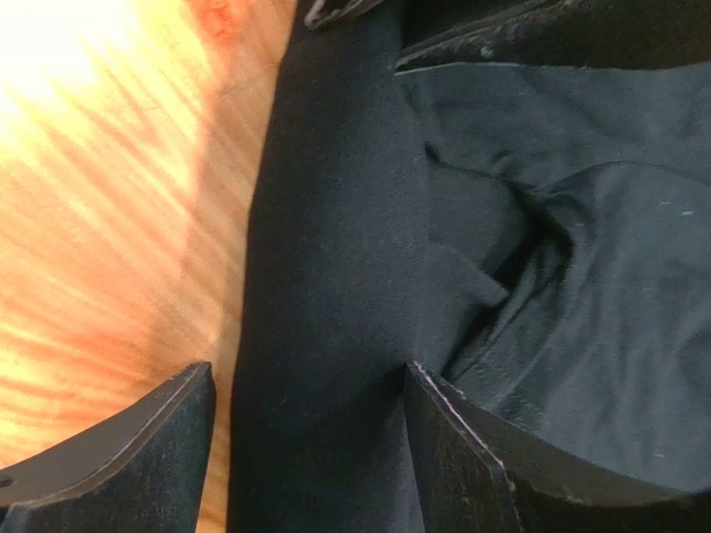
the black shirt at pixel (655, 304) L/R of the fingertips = right
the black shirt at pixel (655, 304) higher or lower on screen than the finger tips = higher
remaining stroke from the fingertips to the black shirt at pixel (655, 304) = 0.090 m
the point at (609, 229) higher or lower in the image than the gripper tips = higher
